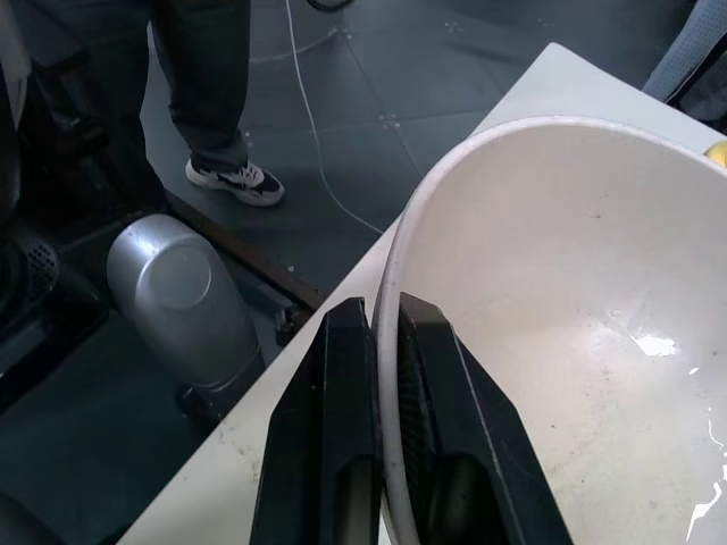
Prompt: Tell me if the spot at pixel (132, 81) is beyond 0.29 m from the camera. Return a boolean.
Response: true

Prompt: What is the depth value of the spot at pixel (609, 210)? No need to be exact.
Response: about 0.13 m

Prompt: What's the distance from my viewpoint to the spot at pixel (508, 328)? No need to be exact.
Response: about 0.14 m

Prompt: Distance of the spot at pixel (582, 176) from the lens? No need to be exact.
Response: about 0.12 m

Prompt: Estimate how far the spot at pixel (508, 328) lies from the spot at pixel (582, 176) in the physical scene. No need to be exact.
Response: about 0.05 m

Prompt: Between the spot at pixel (533, 209) and the spot at pixel (469, 153), which is at greater depth?
Response: the spot at pixel (533, 209)

